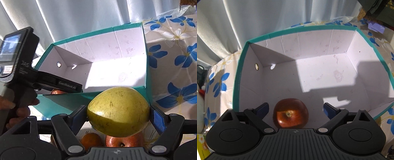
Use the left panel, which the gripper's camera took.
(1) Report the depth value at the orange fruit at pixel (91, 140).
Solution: The camera is 24.8 cm from the orange fruit at pixel (91, 140).
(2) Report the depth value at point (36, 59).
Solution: The camera is 65.5 cm from point (36, 59).
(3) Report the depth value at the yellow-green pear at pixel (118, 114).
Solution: The camera is 11.3 cm from the yellow-green pear at pixel (118, 114).
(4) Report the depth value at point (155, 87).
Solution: The camera is 31.2 cm from point (155, 87).
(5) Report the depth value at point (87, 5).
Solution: The camera is 51.0 cm from point (87, 5).
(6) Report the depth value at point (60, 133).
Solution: The camera is 7.3 cm from point (60, 133).
